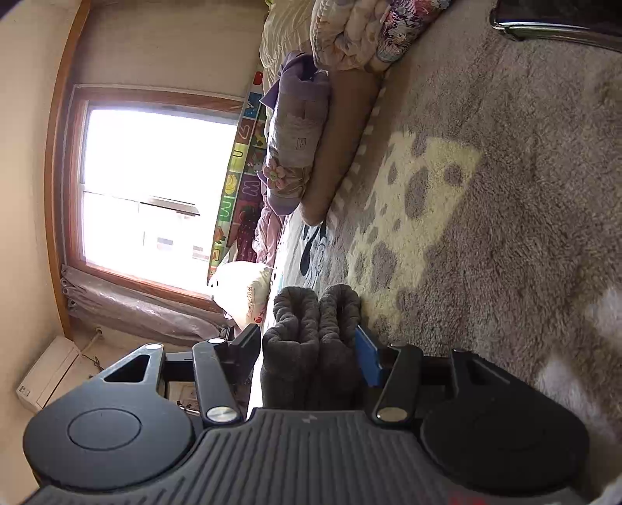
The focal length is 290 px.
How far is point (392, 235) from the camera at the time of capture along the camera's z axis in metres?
0.175

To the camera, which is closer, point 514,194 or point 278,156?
point 514,194

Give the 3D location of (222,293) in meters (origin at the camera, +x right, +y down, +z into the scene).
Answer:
(-0.442, 0.165, 1.464)

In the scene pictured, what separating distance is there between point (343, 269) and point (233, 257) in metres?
1.526

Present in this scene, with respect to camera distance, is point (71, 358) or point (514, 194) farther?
point (71, 358)

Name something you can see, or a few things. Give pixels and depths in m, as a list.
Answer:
- blanket (486,233): 0.090 m

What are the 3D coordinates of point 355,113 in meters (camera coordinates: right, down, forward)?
(0.056, -0.173, 0.301)

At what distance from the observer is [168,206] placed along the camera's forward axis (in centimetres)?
188.7

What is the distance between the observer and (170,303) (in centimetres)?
211.1

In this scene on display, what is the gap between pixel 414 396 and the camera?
0.063m

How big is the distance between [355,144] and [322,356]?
0.279 metres

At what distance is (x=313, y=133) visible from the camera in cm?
32.0

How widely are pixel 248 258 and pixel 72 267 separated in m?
1.817

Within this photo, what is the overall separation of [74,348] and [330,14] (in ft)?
9.626

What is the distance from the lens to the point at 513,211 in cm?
7.8

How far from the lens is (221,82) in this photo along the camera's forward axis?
1.483m

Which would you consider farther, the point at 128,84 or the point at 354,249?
the point at 128,84

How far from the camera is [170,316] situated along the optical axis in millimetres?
2044
